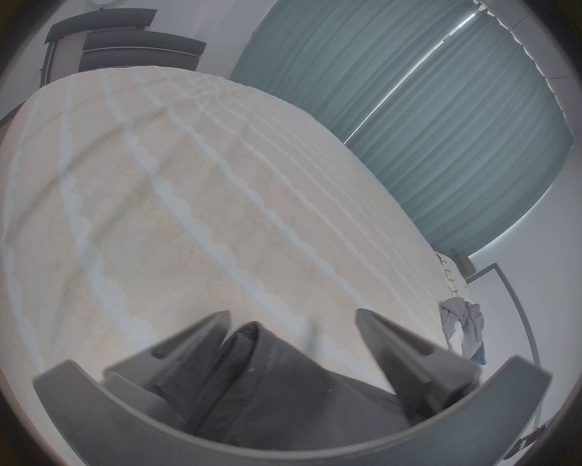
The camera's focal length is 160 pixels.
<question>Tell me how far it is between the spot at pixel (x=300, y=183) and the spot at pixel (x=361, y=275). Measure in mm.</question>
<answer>roughly 170 millimeters</answer>
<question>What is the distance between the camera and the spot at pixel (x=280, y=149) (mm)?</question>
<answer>297 millimeters, roughly.</answer>
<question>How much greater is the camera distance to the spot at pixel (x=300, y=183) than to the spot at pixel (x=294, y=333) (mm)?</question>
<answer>By about 141 millimeters.</answer>
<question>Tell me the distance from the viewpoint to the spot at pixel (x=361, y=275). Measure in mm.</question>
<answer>Around 215 millimeters.</answer>
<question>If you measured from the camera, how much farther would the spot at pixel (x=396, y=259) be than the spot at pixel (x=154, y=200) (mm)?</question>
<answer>The spot at pixel (x=396, y=259) sits 232 millimeters further back.</answer>
